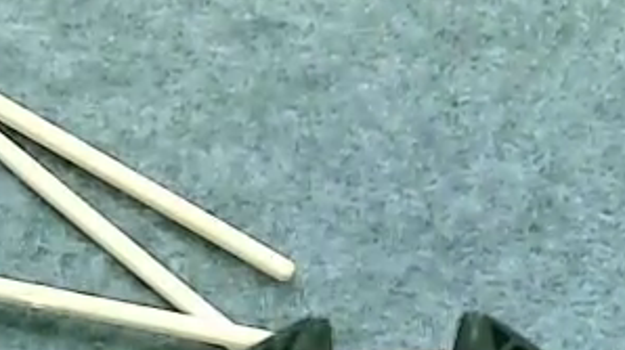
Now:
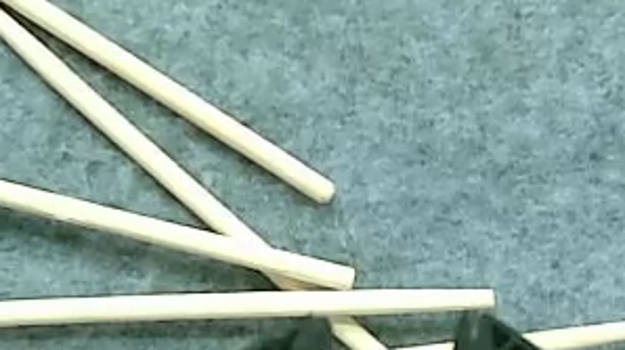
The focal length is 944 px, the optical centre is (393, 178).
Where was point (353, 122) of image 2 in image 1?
[309, 206]
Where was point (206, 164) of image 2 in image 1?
[174, 251]
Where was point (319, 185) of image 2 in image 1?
[281, 264]
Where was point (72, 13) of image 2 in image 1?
[47, 119]
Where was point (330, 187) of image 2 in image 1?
[290, 266]
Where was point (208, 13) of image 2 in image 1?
[173, 114]
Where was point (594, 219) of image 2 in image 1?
[538, 285]
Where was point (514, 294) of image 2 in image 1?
out of view
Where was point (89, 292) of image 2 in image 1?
out of view
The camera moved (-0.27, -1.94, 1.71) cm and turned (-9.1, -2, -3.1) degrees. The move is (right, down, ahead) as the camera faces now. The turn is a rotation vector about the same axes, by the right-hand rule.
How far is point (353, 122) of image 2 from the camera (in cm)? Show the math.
Match in image 1: (309, 206)
Lens distortion: small
With the camera's turn undone = (309, 206) rotated by (9.1, 2, 3.1) degrees = (344, 52)
Shift in y = 52 - 122 = -70 px
Pixels from centre = 52 - 178 = -126 px
Depth = (focal length * move down - pixels from centre * move ahead) / shift = (944 * (-1.94) - (-126) * 1.71) / (-70) = (-1831.36 - (-215.46)) / (-70) = -1615.9 / (-70) = 23.1 cm
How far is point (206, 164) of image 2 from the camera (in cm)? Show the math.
Match in image 1: (174, 251)
Lens distortion: small
With the camera's turn undone = (174, 251) rotated by (9.1, 2, 3.1) degrees = (209, 90)
Shift in y = 90 - 164 = -74 px
Pixels from centre = 90 - 178 = -88 px
Depth = (focal length * move down - pixels from centre * move ahead) / shift = (944 * (-1.94) - (-88) * 1.71) / (-74) = (-1831.36 - (-150.48)) / (-74) = -1680.88 / (-74) = 22.7 cm
